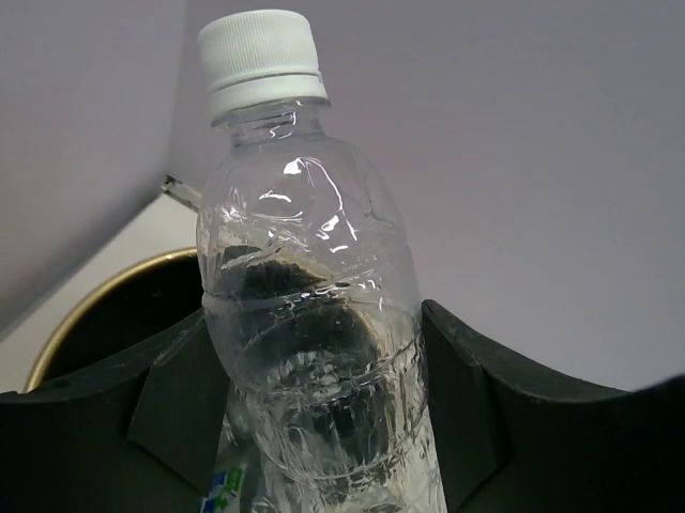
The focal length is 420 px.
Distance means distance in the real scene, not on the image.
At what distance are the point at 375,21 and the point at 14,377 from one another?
511 mm

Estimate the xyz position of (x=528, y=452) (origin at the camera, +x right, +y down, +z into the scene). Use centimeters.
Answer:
(2.7, 2.8, 6.2)

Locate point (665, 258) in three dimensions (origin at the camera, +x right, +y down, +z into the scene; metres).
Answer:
(0.369, -0.005, 0.478)

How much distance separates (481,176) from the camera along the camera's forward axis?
0.486 meters

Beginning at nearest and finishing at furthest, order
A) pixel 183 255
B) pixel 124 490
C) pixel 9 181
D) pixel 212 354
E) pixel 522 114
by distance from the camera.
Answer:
pixel 124 490, pixel 212 354, pixel 183 255, pixel 9 181, pixel 522 114

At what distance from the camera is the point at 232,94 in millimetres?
124

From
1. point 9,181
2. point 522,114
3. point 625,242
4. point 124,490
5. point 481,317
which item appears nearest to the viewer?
point 124,490

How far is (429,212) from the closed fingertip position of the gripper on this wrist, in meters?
0.418

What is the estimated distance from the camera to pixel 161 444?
8.5cm

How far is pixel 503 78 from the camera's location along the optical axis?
0.408 metres

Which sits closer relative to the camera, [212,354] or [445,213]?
[212,354]

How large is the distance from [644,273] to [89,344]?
1.887ft

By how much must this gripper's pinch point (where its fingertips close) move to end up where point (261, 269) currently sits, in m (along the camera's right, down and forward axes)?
(-0.021, -0.014, -0.016)

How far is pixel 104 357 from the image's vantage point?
0.925ft

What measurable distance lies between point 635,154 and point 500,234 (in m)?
0.166

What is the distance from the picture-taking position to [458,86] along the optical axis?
0.427 metres

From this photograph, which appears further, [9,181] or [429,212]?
[429,212]

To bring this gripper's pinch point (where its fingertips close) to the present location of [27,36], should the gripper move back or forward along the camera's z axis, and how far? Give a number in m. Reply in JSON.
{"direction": "forward", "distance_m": 0.152}

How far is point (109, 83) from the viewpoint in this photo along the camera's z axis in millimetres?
411

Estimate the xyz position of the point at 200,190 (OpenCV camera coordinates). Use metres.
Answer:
(-0.227, -0.113, 0.655)

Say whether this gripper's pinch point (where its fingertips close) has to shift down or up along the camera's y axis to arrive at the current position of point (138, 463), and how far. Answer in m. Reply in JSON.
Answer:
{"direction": "down", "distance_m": 0.020}

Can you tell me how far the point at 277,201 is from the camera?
0.133m

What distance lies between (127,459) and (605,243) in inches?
21.48

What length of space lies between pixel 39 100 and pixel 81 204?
164mm

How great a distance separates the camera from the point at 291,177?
5.16 inches

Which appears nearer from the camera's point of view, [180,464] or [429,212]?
[180,464]

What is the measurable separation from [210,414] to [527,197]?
46.1cm
